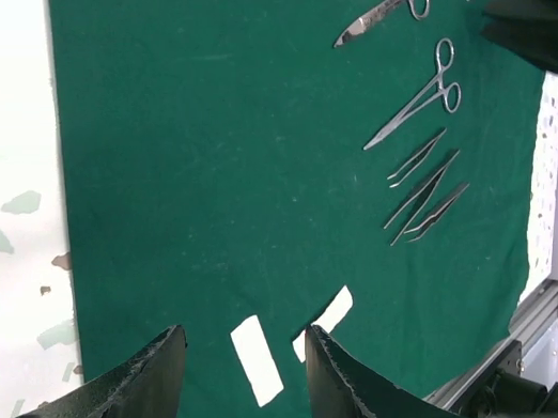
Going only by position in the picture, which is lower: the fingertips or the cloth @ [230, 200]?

the fingertips

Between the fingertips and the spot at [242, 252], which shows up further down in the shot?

the fingertips

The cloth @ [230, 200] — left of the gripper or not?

yep

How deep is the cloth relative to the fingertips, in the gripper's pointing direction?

about 12.0 cm

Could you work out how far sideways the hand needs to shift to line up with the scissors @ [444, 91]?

17.9 cm right

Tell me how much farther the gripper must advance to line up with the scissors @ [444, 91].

about 30.4 cm

